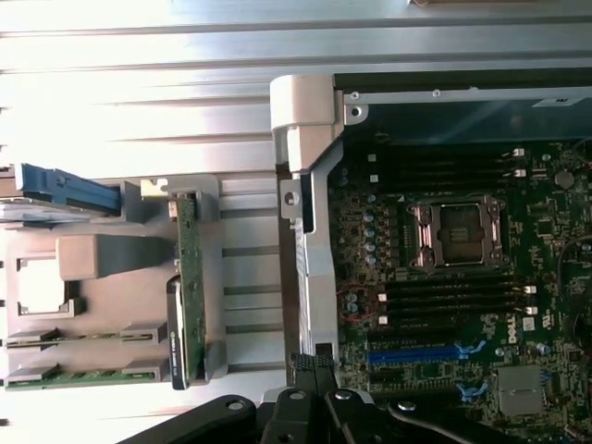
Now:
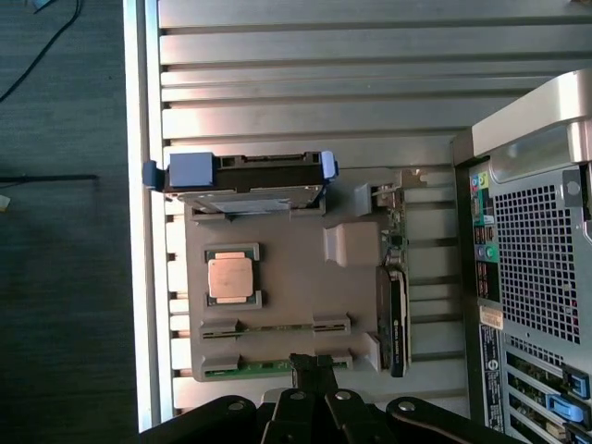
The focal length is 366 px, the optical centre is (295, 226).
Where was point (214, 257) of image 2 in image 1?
[26, 265]
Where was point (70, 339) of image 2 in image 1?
hidden
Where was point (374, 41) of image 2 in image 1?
[204, 45]
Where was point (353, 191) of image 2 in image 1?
hidden
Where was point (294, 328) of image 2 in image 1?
[108, 337]
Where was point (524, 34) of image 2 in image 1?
[359, 37]
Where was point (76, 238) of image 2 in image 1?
hidden
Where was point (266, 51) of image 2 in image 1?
[94, 56]
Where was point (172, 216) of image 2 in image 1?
out of view
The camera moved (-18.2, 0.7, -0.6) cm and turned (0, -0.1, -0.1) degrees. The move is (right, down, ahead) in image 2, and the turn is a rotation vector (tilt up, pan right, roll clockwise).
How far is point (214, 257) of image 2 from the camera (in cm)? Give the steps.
In image 1: (26, 265)
Lens distortion: small
Without the rotation = (26, 265) rotated by (0, 0.1, 0.1) degrees = (27, 264)
Shift in x = 27 − 214 = -187 px
Pixels from centre = 27 − 295 = -268 px
Depth = (focal length × move right − pixels from centre × move ahead) ÷ shift = (366 × (-18.2) − (-268) × (-0.6)) ÷ (-187) = (-6661.2 − 160.8) ÷ (-187) = -6822 ÷ (-187) = 36.5 cm
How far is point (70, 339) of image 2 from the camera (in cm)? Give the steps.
In image 1: hidden, so can't triangulate
Estimated depth ≈ 118.4 cm
